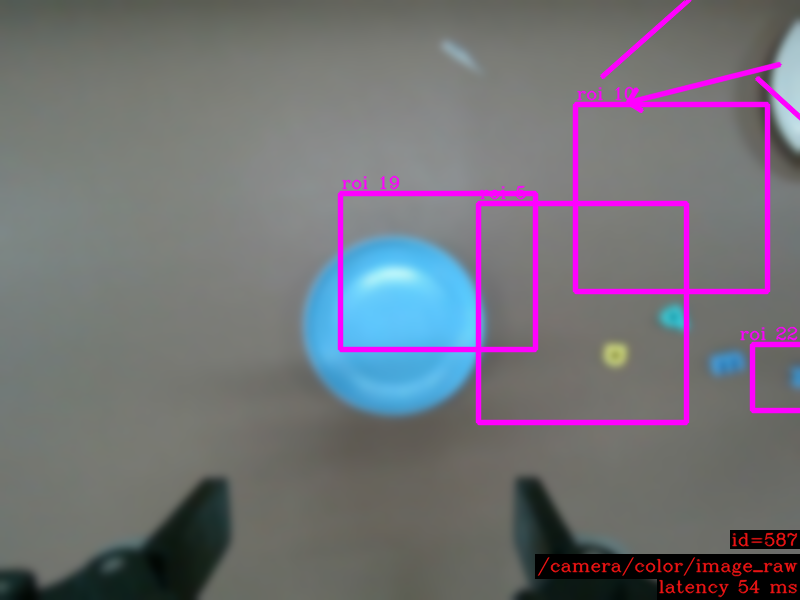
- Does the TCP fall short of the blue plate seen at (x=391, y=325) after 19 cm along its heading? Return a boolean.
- true
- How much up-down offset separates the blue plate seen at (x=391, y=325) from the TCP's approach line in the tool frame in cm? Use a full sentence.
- In the gripper frame, the blue plate seen at (x=391, y=325)'s up/down displacement from the approach line is 0.5 cm up.
